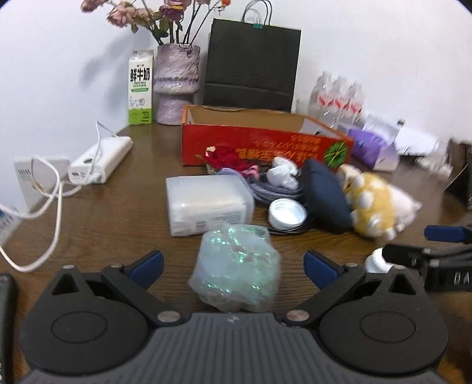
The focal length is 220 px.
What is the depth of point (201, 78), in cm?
59.0
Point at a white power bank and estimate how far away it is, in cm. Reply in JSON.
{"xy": [114, 148], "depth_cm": 32.9}
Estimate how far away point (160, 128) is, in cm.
55.7
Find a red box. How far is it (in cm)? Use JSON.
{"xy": [262, 135], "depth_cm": 34.1}
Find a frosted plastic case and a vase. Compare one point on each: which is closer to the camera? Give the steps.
Frosted plastic case: pixel (200, 203), depth ≈ 19.9 cm
Vase: pixel (176, 71), depth ≈ 49.8 cm
Compare the depths: 19.9 < 49.8
Closer to the camera: frosted plastic case
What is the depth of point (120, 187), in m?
0.28
